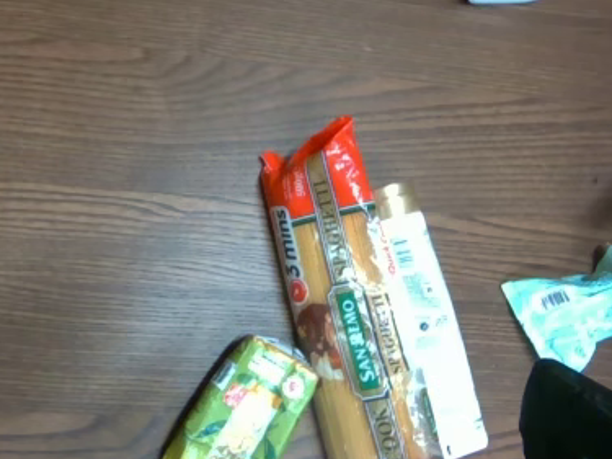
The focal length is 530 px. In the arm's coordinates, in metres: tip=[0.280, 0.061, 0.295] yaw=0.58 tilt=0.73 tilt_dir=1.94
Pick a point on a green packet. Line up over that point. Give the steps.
Green packet: at (229, 441)
Where the gripper would land: (154, 351)
Offset right in the picture ~ 0.052 m
Offset up in the picture ~ -0.058 m
Picture right, in the arm's axes = (cos(yaw), sin(yaw)) = (cos(0.58), sin(0.58)) = (0.836, 0.548)
Picture up, in the arm's axes = (-sin(yaw), cos(yaw)) = (-0.548, 0.836)
Move = offset right * picture right + offset up * picture up = 0.052 * (0.836, 0.548) + (-0.058) * (-0.548, 0.836) = (0.075, -0.020) m
Target = tip + move = (0.280, 0.061) + (0.075, -0.020) = (0.355, 0.041) m
Length of the move = sqrt(0.075**2 + (-0.020)**2) = 0.078 m
Already lined up (within 0.02 m)? 0.078 >= 0.02, so no
